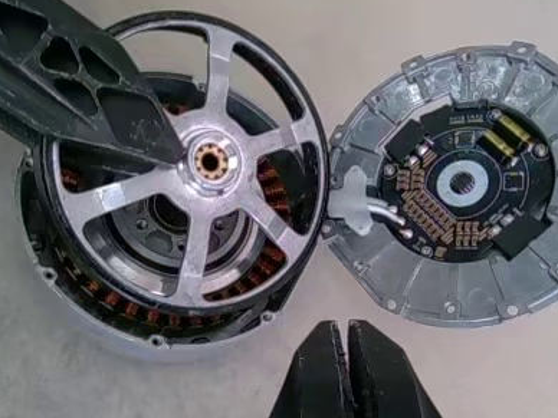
the lid at <475, 186> vs the surface at <45, 73> farther	the lid at <475, 186>
the surface at <253, 141> vs the surface at <376, 111> farther	the surface at <376, 111>
the surface at <340, 193> vs the spoked rotor at <207, 157> farther	the surface at <340, 193>
the motor housing at <110, 303> vs the surface at <377, 354> farther	the motor housing at <110, 303>
